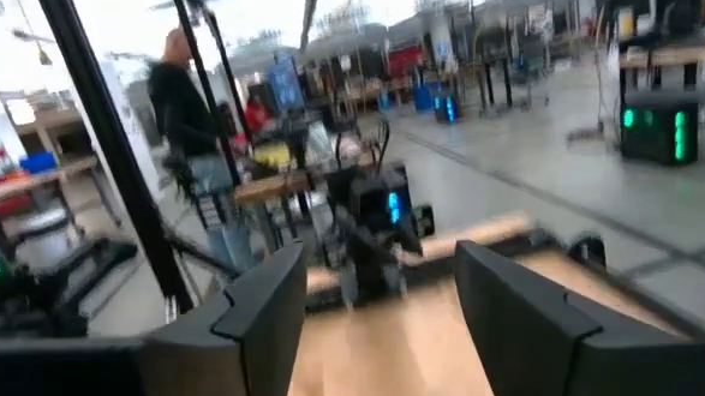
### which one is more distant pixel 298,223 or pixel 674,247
pixel 298,223

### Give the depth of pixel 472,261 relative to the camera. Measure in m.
0.09

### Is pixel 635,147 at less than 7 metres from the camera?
yes

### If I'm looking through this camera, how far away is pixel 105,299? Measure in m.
3.17

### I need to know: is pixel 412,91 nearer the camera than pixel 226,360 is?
no

